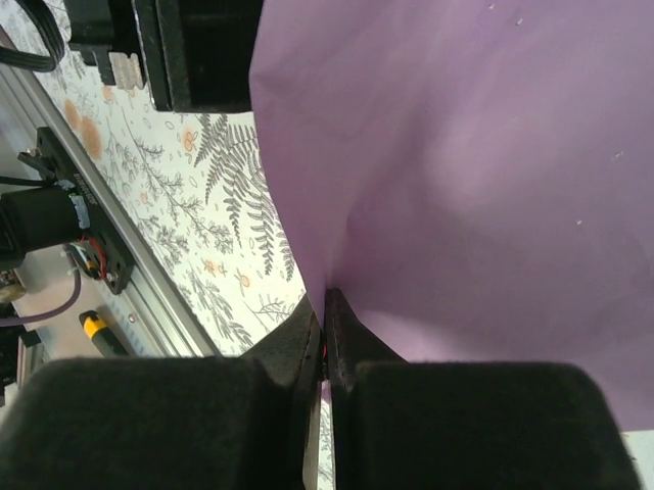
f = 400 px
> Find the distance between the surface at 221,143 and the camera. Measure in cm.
about 26.4cm
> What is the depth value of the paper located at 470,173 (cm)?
about 15.8cm
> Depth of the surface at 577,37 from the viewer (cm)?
about 12.5cm
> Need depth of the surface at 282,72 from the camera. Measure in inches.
about 4.8in
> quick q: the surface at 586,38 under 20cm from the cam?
yes
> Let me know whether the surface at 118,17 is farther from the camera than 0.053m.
yes
